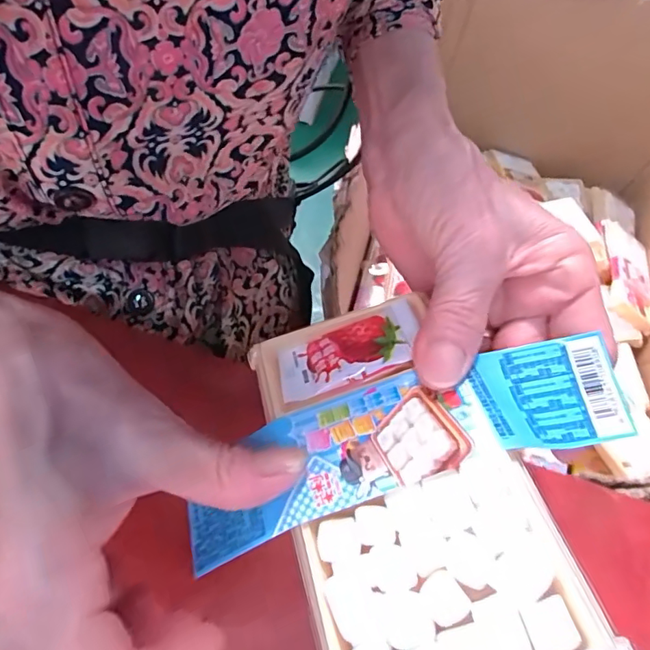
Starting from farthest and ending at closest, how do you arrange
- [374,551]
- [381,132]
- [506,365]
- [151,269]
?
1. [151,269]
2. [381,132]
3. [506,365]
4. [374,551]

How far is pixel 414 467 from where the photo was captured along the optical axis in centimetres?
17.0

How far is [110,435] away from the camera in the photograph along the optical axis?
0.501 ft

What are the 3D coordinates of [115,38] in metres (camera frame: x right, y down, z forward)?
(-0.070, -0.095, 0.158)

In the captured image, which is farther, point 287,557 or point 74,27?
point 287,557

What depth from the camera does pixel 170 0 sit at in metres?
0.155

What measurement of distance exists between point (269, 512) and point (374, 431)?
44 mm

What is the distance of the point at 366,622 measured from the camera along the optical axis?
0.152m

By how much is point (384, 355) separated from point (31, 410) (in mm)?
118

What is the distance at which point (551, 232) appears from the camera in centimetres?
19.2

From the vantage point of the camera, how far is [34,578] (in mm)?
124

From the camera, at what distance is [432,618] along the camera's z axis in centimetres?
14.8

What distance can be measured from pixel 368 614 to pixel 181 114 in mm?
184

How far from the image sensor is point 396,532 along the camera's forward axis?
16.1cm

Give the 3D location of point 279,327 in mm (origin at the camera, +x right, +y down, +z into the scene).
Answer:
(-32, 1, 357)

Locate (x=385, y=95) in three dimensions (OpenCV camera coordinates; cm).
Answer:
(2.7, -10.5, 22.5)

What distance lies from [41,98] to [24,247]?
140 mm

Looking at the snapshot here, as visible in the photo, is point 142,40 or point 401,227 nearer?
point 142,40

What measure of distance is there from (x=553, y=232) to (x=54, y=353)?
0.178 meters

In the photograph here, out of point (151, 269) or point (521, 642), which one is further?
point (151, 269)

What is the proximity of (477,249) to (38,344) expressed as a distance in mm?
149

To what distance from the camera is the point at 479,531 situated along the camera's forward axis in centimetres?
15.5

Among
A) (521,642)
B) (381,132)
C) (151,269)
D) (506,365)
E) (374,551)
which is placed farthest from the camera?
(151,269)
